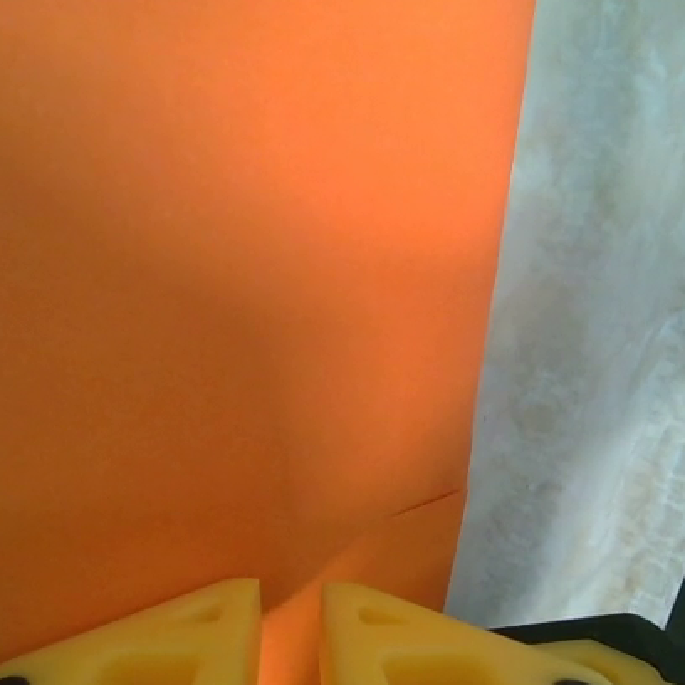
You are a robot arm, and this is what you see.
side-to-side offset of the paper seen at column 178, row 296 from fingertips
Left: 1.3 cm.

